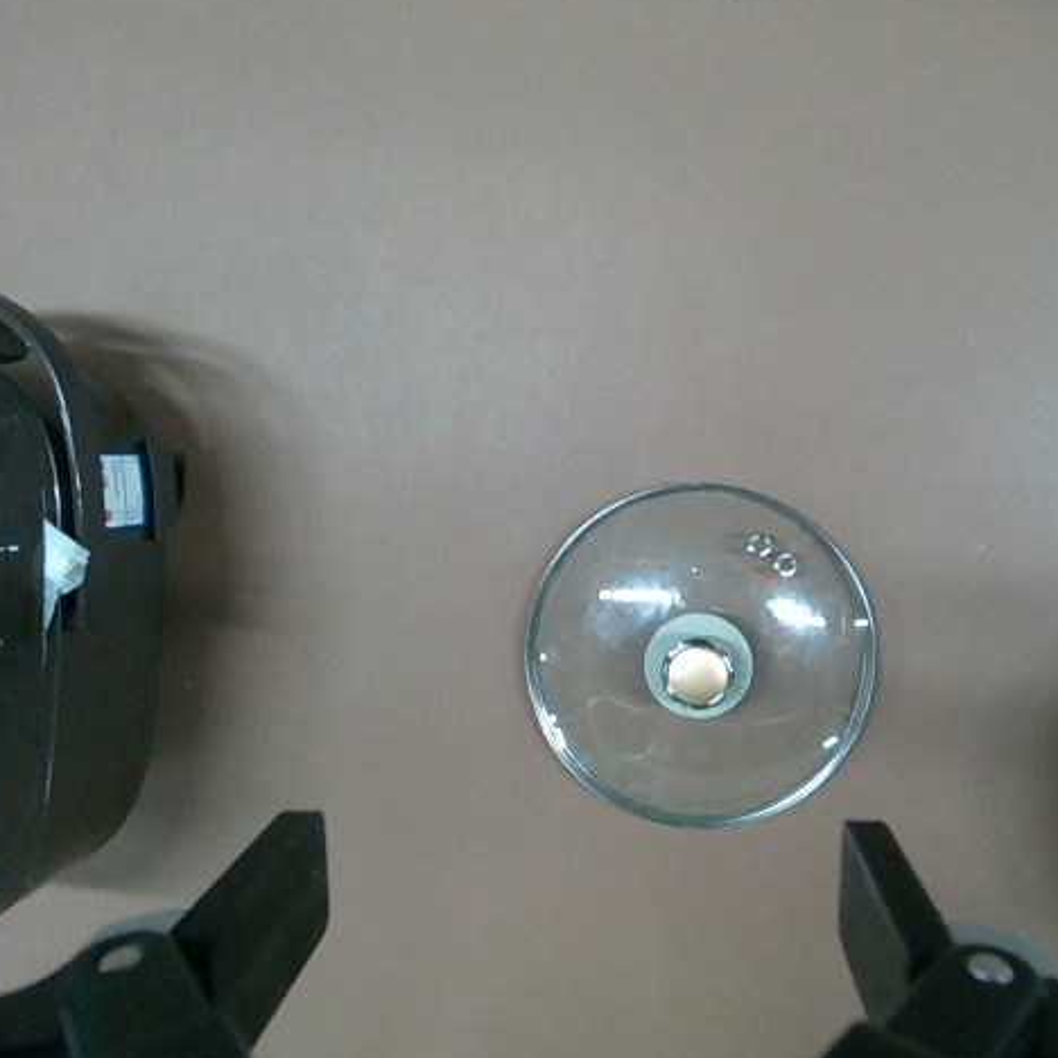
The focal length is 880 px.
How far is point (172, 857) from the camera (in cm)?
64.6
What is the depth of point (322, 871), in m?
0.16
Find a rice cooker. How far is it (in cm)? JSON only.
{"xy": [12, 708], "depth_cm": 46.7}
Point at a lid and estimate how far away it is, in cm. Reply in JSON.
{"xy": [701, 656], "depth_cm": 55.3}
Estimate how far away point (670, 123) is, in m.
0.58
